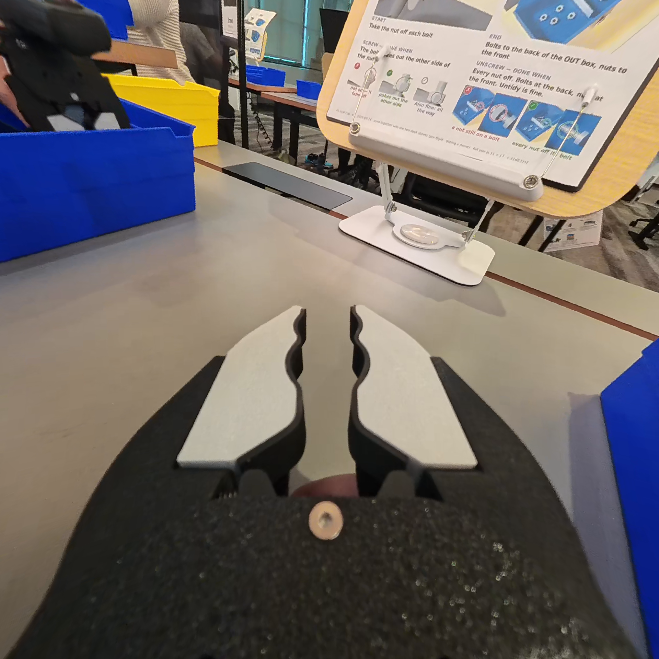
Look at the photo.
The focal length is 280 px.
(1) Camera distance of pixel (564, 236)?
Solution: 1850mm
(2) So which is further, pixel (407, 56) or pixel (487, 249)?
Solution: pixel (487, 249)
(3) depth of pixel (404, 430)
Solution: 69mm
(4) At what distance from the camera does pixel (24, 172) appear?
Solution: 236mm
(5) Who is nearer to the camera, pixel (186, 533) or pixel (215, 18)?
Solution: pixel (186, 533)
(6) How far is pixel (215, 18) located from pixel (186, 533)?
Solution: 1832mm
